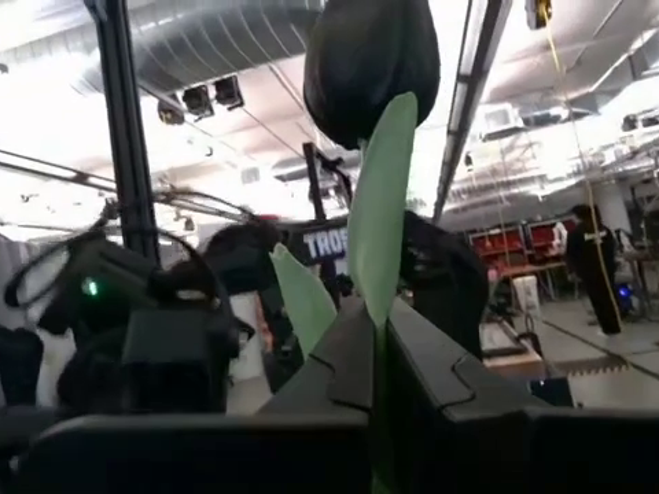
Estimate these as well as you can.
Input: Find the distance between the spot at pixel (288, 110) and the camera.
Options: 4.15 metres | 7.05 metres | 2.45 metres | 11.97 metres
Output: 4.15 metres
Input: which one is more distant the spot at pixel (527, 109) or the spot at pixel (183, 32)
Options: the spot at pixel (183, 32) | the spot at pixel (527, 109)
Output: the spot at pixel (527, 109)
Input: The spot at pixel (548, 124) vs the spot at pixel (559, 45): is the first one nearer the camera?
Options: Yes | No
Output: No
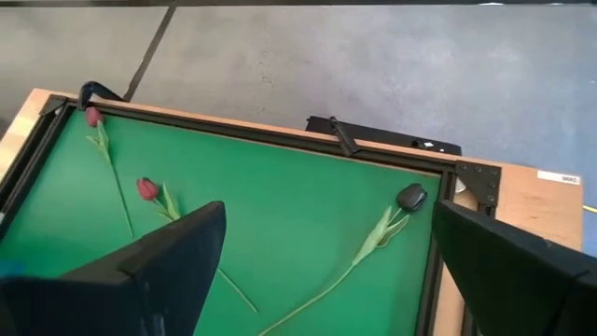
Input: Find the distance between the spot at pixel (29, 103) and the camera.
Options: 0.42 metres | 0.79 metres | 0.22 metres | 0.11 metres
Output: 0.79 metres
Input: which one is more distant the spot at pixel (127, 161) or the spot at pixel (252, 33)
Options: the spot at pixel (252, 33) | the spot at pixel (127, 161)
Output: the spot at pixel (252, 33)
Input: The spot at pixel (62, 32) vs the spot at pixel (503, 131): is the first one nearer the camera?
Options: Yes | No
Output: No
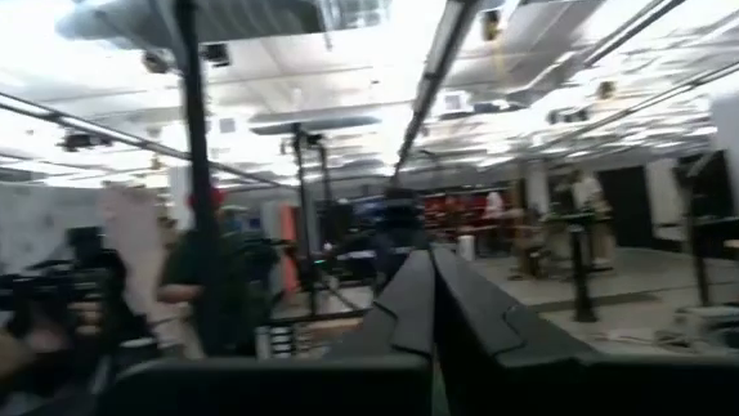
Input: Find the distance between the spot at pixel (612, 68) and the camera.
Options: 4.43 metres | 18.10 metres | 36.56 metres | 8.96 metres
Output: 4.43 metres
Input: which one is more distant the spot at pixel (283, 124) or the spot at pixel (730, 231)
Options: the spot at pixel (283, 124) | the spot at pixel (730, 231)
Output: the spot at pixel (283, 124)
Input: The spot at pixel (589, 178) vs the spot at pixel (587, 329): is the first one nearer the camera?
Options: Yes | No
Output: No
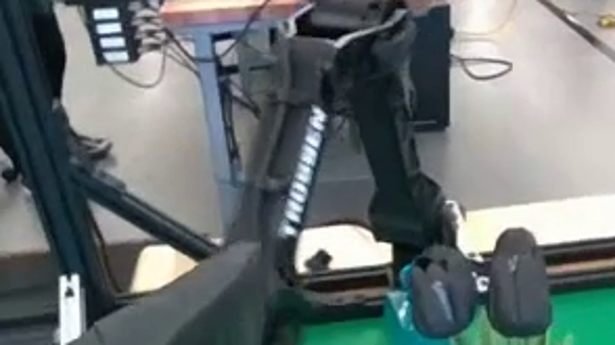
Input: Find the distance between the spot at pixel (206, 11) and the camera.
Options: 1.10 metres | 0.35 metres | 1.95 metres | 0.62 metres
Output: 1.95 metres
Input: which one is more distant the spot at pixel (189, 113) or the spot at pixel (264, 233)
Options: the spot at pixel (264, 233) | the spot at pixel (189, 113)
Output: the spot at pixel (189, 113)
Input: The spot at pixel (567, 122) vs the spot at pixel (145, 17): is the first one nearer the camera?
Options: Yes | No
Output: No
